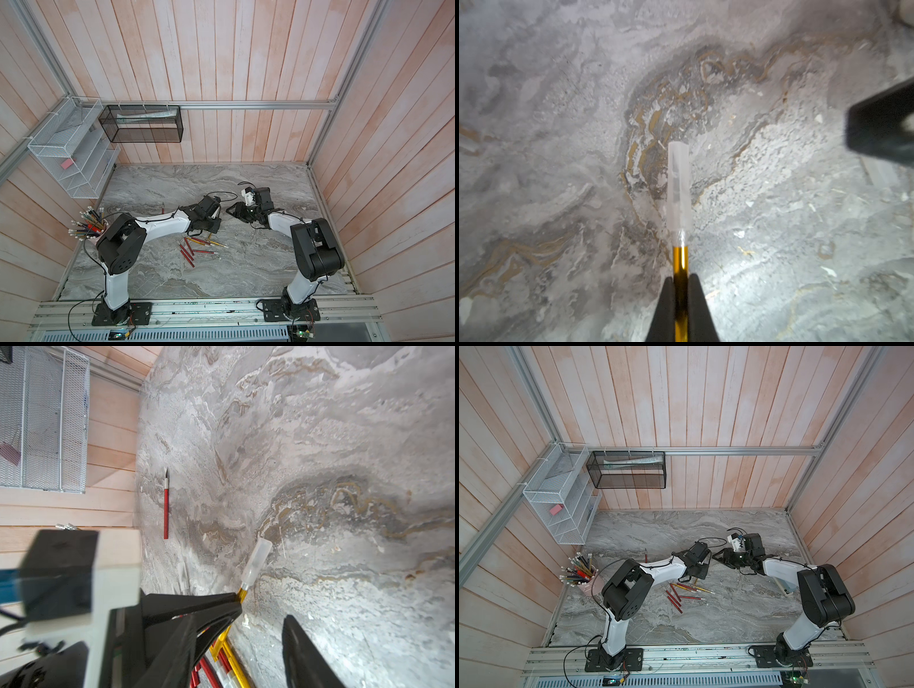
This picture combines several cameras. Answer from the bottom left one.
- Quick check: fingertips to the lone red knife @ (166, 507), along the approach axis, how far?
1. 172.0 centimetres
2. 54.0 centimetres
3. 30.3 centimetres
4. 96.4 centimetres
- 3
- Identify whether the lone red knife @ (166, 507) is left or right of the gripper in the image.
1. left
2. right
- 1
